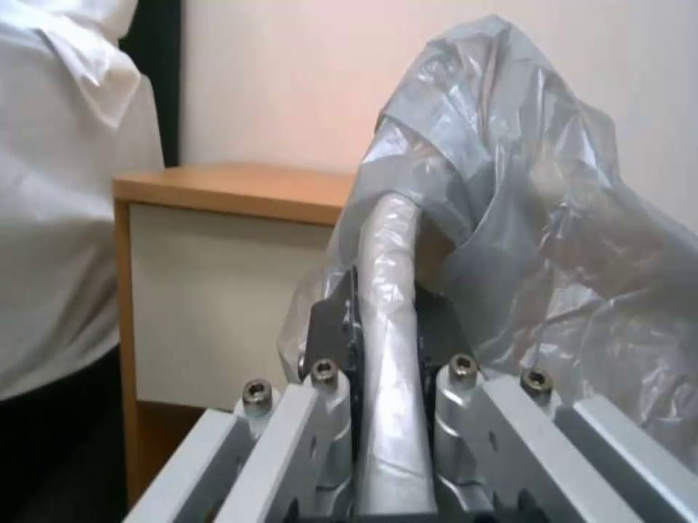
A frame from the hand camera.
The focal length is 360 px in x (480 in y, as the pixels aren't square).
In terms of distance to the camera, which is greater: pixel (x=7, y=388) or pixel (x=411, y=192)? Reply in plain English. As for pixel (x=7, y=388) and pixel (x=411, y=192), the farther away is pixel (x=7, y=388).
What's the range from the camera to pixel (x=62, y=384)? (Unit: inches) Reply in plain English. From the lens, pixel (x=62, y=384) is about 12.8 in away.
Need depth of pixel (x=402, y=311) from the camera. (Unit: inches) Reply in plain English. Judging by eye, pixel (x=402, y=311) is 4.6 in from the camera.
